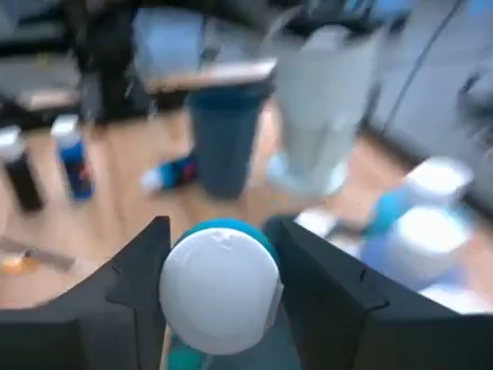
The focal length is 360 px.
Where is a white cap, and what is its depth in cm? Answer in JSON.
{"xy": [218, 281], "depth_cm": 8.2}
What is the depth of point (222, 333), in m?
0.082
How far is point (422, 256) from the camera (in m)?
0.164
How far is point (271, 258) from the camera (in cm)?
8.3
